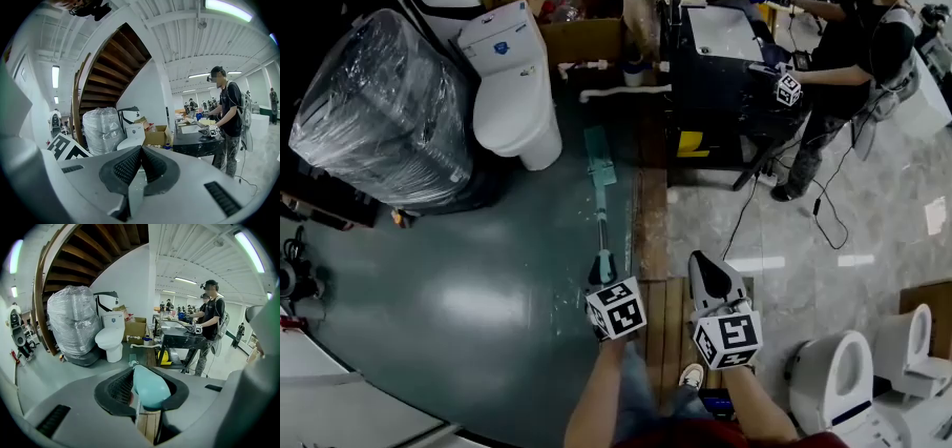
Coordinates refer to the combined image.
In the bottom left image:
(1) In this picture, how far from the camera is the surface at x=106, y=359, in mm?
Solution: 1233
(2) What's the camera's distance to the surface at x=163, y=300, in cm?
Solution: 627.0
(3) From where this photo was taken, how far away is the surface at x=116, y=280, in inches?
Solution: 63.9
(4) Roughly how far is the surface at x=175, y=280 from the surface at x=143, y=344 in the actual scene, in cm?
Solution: 534.5
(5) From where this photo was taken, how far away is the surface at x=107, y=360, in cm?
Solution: 119.3
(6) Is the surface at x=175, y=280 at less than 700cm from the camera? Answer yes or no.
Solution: yes
